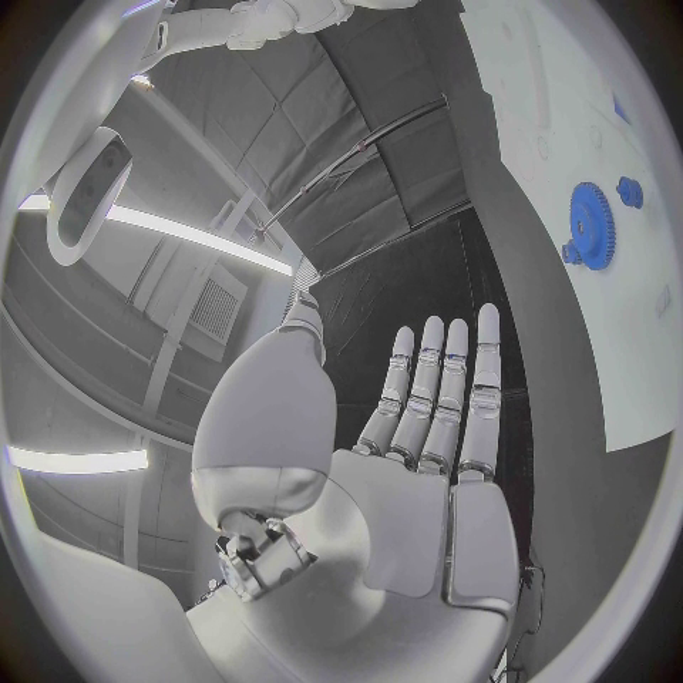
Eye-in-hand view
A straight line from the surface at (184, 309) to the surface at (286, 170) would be 1.36 meters long.
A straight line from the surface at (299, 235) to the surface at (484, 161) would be 1.25 meters long.
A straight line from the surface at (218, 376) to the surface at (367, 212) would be 1.66 meters long.
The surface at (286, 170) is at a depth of 0.98 meters.
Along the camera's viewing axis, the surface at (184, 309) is 1.44 meters out.
